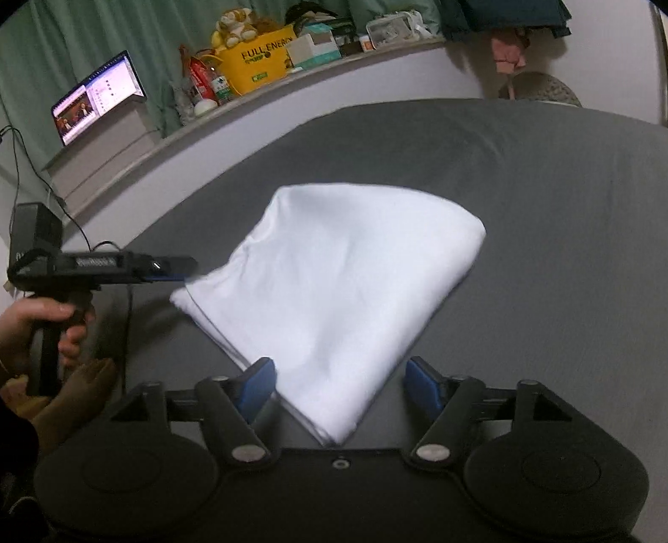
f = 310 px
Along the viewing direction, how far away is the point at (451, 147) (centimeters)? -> 35.1 centimeters
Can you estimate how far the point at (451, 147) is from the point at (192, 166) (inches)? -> 23.5 inches
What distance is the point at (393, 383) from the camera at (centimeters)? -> 15.3 centimeters
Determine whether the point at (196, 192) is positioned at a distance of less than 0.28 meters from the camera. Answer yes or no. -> no
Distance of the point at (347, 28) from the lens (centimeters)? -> 115.4 centimeters
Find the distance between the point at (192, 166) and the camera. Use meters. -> 0.685 meters
